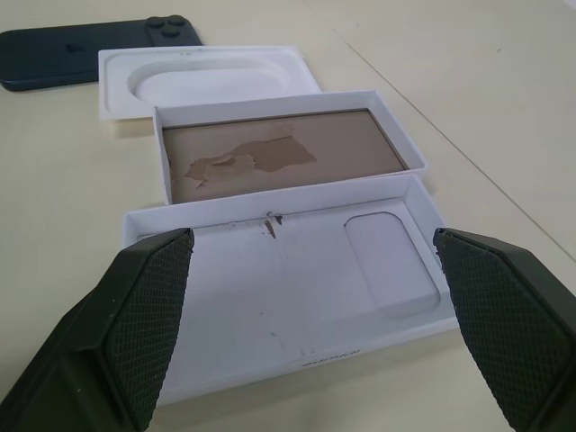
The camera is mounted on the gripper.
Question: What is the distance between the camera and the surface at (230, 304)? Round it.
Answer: about 18 centimetres

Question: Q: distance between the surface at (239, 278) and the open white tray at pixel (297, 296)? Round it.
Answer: about 3 centimetres

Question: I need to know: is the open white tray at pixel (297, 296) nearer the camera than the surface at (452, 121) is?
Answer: yes

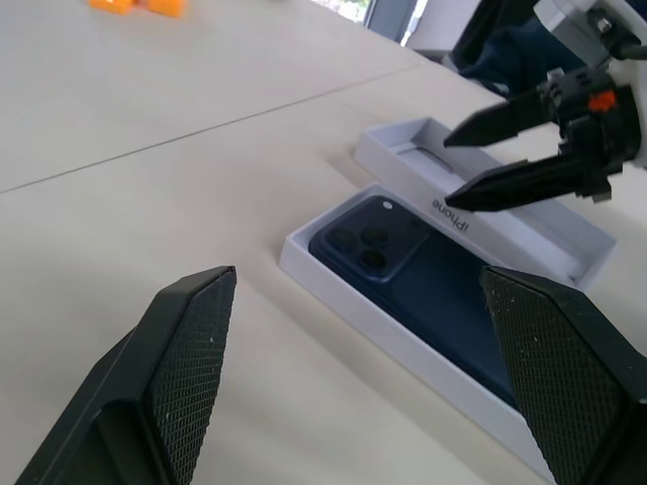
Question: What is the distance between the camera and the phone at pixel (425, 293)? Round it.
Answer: about 19 centimetres

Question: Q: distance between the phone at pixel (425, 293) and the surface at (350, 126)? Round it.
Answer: about 19 centimetres

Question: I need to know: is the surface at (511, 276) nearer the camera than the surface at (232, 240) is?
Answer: yes

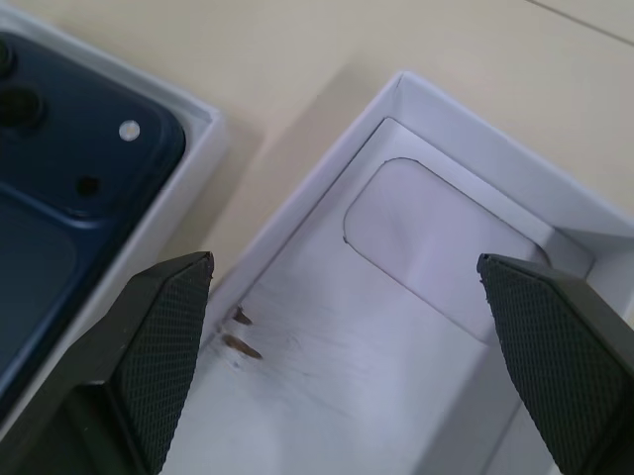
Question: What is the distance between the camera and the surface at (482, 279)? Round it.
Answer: about 10 centimetres

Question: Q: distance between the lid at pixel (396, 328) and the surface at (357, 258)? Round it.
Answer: about 3 centimetres

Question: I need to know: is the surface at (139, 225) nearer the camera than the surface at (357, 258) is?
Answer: yes

